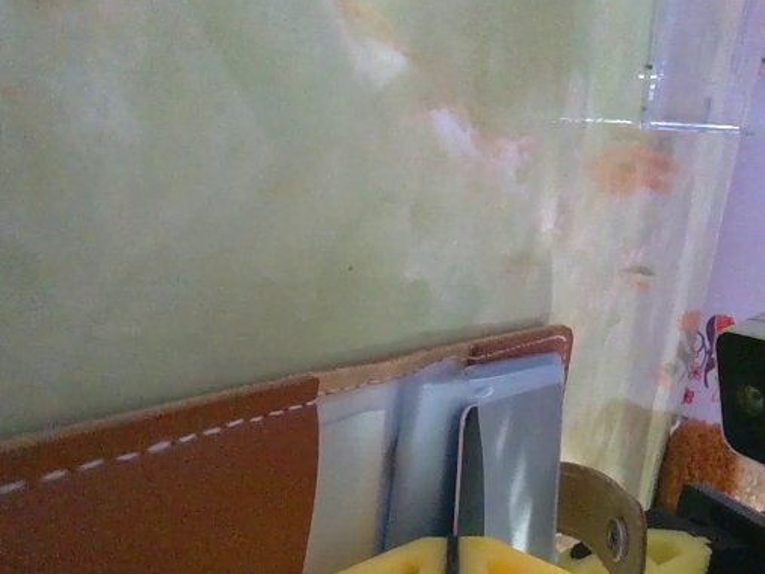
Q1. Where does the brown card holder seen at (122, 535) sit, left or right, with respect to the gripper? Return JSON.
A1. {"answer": "left"}

